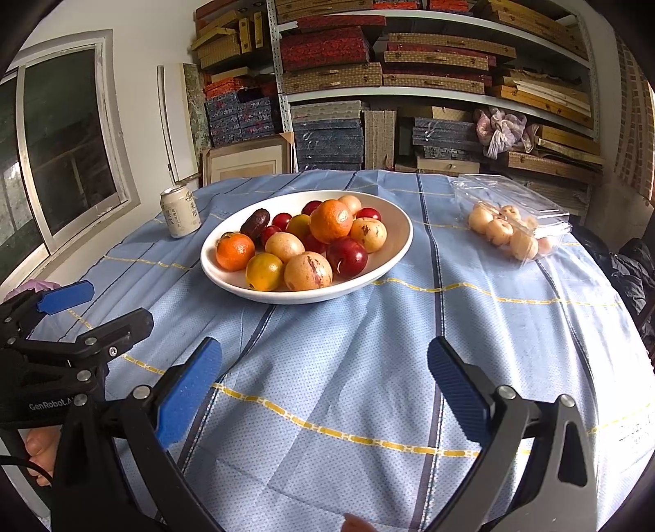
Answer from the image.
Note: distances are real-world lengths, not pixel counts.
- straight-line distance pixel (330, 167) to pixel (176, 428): 145.5 centimetres.
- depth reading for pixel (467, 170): 109.4 centimetres.
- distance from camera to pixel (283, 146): 126.2 centimetres.
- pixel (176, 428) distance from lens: 6.1 centimetres.
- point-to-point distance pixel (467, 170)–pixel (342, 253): 123.8 centimetres.
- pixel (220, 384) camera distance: 16.9 centimetres.
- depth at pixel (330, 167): 136.6 centimetres.
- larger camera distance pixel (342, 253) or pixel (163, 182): Pixel (163, 182).
